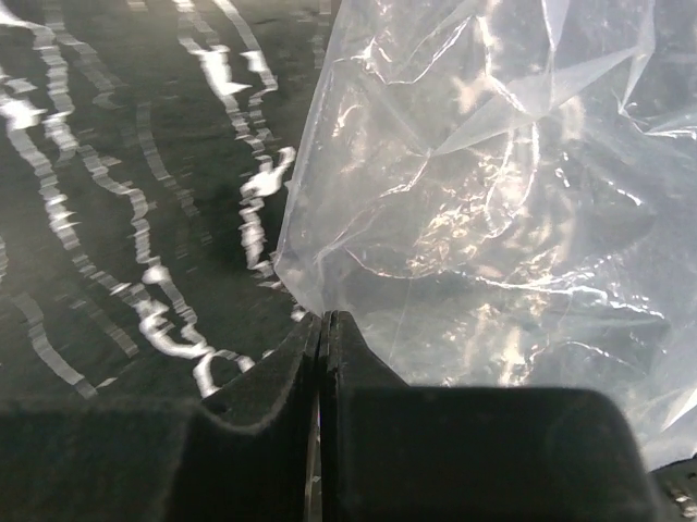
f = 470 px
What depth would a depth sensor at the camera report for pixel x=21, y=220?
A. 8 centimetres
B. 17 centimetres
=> B
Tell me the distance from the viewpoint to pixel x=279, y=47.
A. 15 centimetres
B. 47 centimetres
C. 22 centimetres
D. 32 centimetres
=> A
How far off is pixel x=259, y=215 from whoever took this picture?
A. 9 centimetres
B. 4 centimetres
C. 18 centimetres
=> C
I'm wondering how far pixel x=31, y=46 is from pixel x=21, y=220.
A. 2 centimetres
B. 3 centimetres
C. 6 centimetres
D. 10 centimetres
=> C
